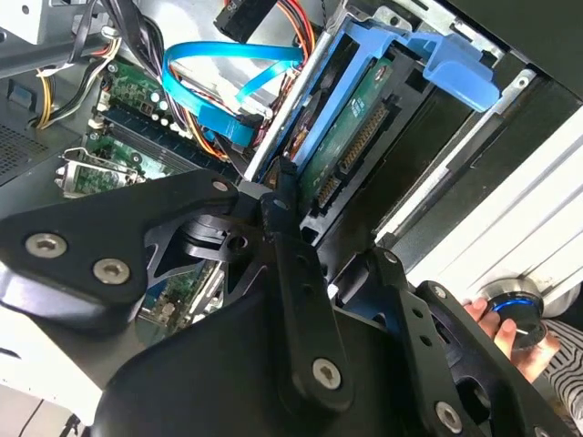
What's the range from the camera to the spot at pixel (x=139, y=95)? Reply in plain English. The image puts the spot at pixel (x=139, y=95) at a depth of 0.320 meters.
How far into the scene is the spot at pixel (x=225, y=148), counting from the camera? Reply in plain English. The spot at pixel (x=225, y=148) lies at roughly 0.273 meters from the camera.
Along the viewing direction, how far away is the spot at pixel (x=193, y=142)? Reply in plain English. The distance between the lens and the spot at pixel (x=193, y=142) is 0.327 meters.
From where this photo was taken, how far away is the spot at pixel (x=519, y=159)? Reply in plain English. The spot at pixel (x=519, y=159) appears at a camera distance of 0.159 meters.
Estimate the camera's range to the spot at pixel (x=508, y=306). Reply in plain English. Judging by eye, the spot at pixel (x=508, y=306) is 0.396 meters from the camera.
